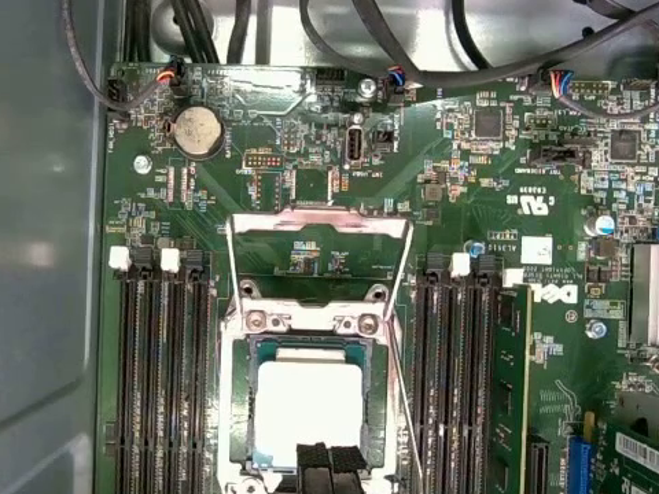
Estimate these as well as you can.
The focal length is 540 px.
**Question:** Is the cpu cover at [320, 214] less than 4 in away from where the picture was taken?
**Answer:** no

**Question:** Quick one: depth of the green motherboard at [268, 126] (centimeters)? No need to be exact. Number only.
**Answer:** 23

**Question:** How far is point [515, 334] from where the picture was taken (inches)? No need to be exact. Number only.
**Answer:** 8

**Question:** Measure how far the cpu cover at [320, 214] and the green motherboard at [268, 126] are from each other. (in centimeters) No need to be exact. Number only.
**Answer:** 4

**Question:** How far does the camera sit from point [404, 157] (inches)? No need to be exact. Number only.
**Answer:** 9

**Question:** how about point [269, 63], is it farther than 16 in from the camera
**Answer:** no

